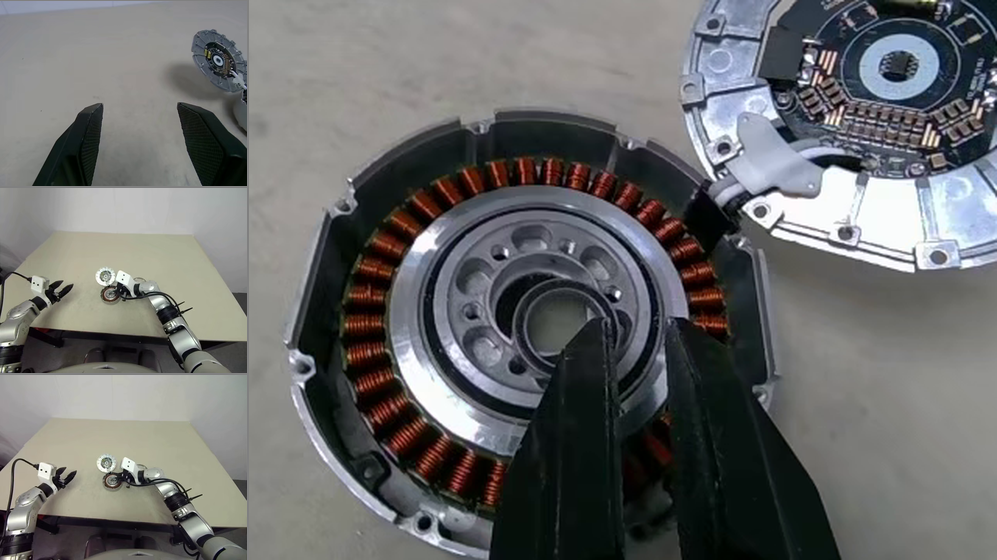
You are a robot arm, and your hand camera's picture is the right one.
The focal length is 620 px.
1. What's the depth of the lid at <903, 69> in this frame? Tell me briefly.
10.8 centimetres, roughly.
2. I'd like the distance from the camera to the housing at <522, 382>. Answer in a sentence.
That's 9.9 centimetres.
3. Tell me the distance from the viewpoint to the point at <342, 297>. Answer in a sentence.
Its depth is about 9.8 centimetres.
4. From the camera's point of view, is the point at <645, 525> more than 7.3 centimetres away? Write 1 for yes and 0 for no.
1
